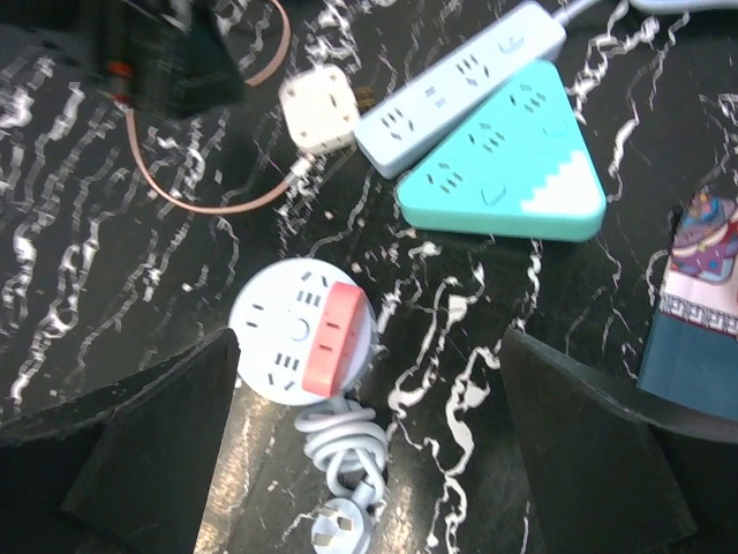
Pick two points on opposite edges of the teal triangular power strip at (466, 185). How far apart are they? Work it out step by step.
Real size ≈ 12.8 cm
Edge pixels: (401, 210), (583, 141)
Size in pixels = √((583 - 401)² + (210 - 141)²) = 195 px
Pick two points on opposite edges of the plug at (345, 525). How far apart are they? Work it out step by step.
Real size ≈ 3.7 cm
Edge pixels: (313, 525), (371, 525)
Size in pixels = 371 - 313 = 58 px
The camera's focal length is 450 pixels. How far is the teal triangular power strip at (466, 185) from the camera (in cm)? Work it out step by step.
Depth = focal length × real size / size in pixels = 450 × 12.8 / 195 = 29.5 cm
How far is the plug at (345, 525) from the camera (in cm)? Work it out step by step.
Depth = focal length × real size / size in pixels = 450 × 3.7 / 58 = 28.7 cm
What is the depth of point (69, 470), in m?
0.068
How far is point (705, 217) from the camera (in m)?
0.306
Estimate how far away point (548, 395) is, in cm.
10.7
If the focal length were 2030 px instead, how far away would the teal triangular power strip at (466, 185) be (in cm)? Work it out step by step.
Depth = focal length × real size / size in pixels = 2030 × 12.8 / 195 = 133.3 cm
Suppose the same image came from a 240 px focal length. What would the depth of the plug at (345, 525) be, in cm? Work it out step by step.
Depth = focal length × real size / size in pixels = 240 × 3.7 / 58 = 15.3 cm
